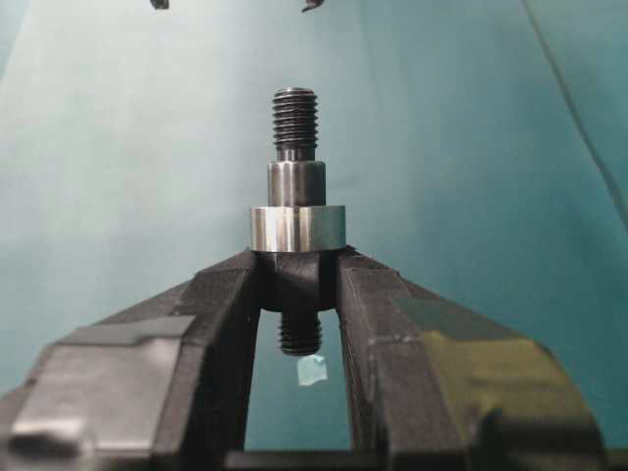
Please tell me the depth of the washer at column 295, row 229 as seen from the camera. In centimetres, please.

14.1 centimetres.

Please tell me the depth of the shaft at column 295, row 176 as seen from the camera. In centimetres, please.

14.7 centimetres.

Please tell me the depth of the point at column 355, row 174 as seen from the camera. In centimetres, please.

32.4 centimetres.

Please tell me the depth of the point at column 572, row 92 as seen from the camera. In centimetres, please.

34.5 centimetres.

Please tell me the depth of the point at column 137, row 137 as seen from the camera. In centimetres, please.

35.3 centimetres.

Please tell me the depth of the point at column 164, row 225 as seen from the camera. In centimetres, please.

31.5 centimetres.

